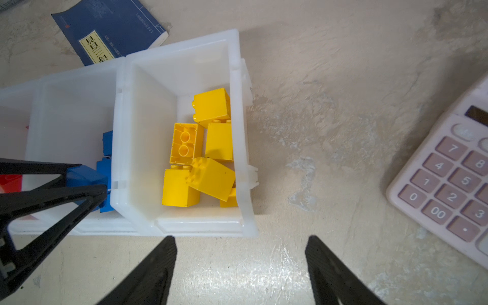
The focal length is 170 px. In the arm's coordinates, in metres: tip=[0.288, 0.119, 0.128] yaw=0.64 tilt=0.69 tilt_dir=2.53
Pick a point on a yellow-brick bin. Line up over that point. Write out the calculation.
Yellow-brick bin: pixel (182, 44)
Going straight down, the gripper lands at: (257, 222)
Gap right in the image ≈ -0.064 m
Gap up in the image ≈ 0.155 m
Image right, in the arm's axes = (cos(yaw), sin(yaw)) = (cos(0.64), sin(0.64)) = (0.802, 0.597)
Image up, in the arm's axes = (-sin(yaw), cos(yaw)) = (-0.597, 0.802)
Move = gap right × image right + gap up × image up = -0.064 × (0.802, 0.597) + 0.155 × (-0.597, 0.802) = (-0.144, 0.086) m
Goal = tip + move = (0.288, 0.119) + (-0.144, 0.086) = (0.144, 0.205) m
Length of the move = √((-0.144)² + 0.086²) = 0.168 m
Lined up to begin with (within 0.02 m)? 0.168 ≥ 0.02, so no
